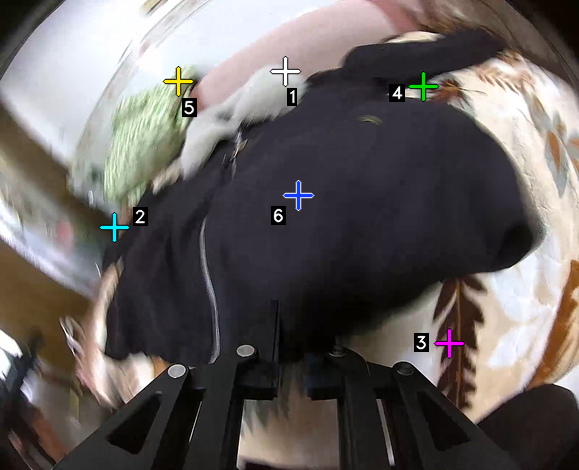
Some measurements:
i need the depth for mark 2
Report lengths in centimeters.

102.0 centimetres

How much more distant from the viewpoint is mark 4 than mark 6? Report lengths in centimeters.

7.6 centimetres

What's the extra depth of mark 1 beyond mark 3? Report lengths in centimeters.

29.3 centimetres

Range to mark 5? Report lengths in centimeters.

55.9 centimetres

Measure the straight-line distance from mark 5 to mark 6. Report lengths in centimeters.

81.2 centimetres

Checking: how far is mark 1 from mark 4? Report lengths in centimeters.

31.3 centimetres

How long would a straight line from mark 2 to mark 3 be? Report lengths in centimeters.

145.2 centimetres

